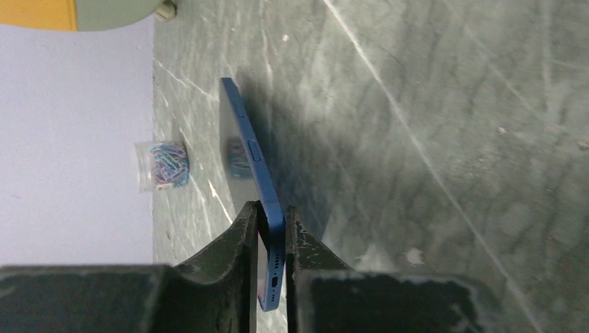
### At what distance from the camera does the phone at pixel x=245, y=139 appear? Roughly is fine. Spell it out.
seventeen centimetres

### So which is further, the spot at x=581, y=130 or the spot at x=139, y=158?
the spot at x=139, y=158

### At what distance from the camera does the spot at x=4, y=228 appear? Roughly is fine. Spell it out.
fifty-three centimetres

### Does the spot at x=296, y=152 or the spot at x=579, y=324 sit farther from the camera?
the spot at x=296, y=152

